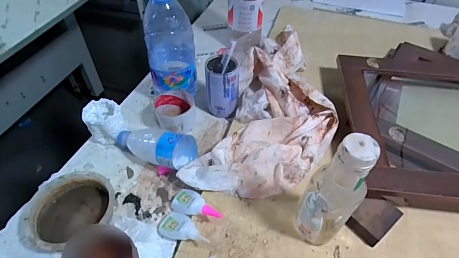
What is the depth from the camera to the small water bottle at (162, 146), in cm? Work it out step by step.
Edges: (116, 139), (198, 155)
Physical span across the line of sight ≈ 14.9 cm
Apparent span = √((198 − 116)² + (155 − 139)²) = 84 px
Focal length ≈ 300 px
Depth = focal length × physical span ÷ apparent span = 300 × 14.9 ÷ 84 = 53.2 cm
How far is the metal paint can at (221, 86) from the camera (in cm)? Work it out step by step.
Edges: (220, 54), (224, 117)
Physical span across the line of sight ≈ 13.0 cm
Apparent span = √((224 − 220)² + (117 − 54)²) = 63 px
Depth = focal length × physical span ÷ apparent span = 300 × 13.0 ÷ 63 = 61.9 cm
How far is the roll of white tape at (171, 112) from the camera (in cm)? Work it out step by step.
Edges: (174, 90), (174, 131)
Physical span across the line of sight ≈ 8.4 cm
Apparent span = 131 − 90 = 41 px
Depth = focal length × physical span ÷ apparent span = 300 × 8.4 ÷ 41 = 61.5 cm
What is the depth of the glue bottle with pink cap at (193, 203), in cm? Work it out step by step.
Edges: (170, 202), (222, 215)
Physical span across the line of sight ≈ 8.4 cm
Apparent span = √((222 − 170)² + (215 − 202)²) = 54 px
Depth = focal length × physical span ÷ apparent span = 300 × 8.4 ÷ 54 = 46.7 cm
